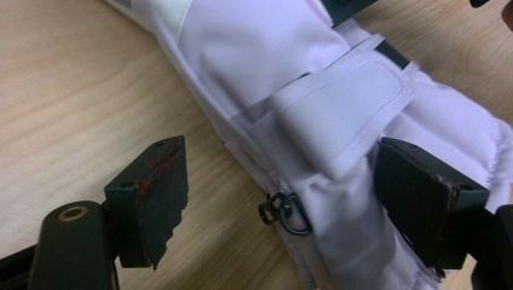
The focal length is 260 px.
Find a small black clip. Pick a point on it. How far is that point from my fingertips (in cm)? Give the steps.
Where the fingertips would meet: at (278, 162), depth ~ 11.4 cm
Small black clip: at (282, 213), depth ~ 9.4 cm
Forward = object depth - fingertip depth = 9.4 - 11.4 = -2.0 cm
Right of the fingertips ~ 0.0 cm
Down from the fingertips ~ 1.7 cm
Straight-line distance = sqrt(forward**2 + right**2 + down**2) = sqrt((-2.0)**2 + 0.0**2 + 1.7**2) = 2.6 cm
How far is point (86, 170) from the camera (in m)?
0.112
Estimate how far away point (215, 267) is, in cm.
11.0
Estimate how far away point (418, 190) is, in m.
0.075
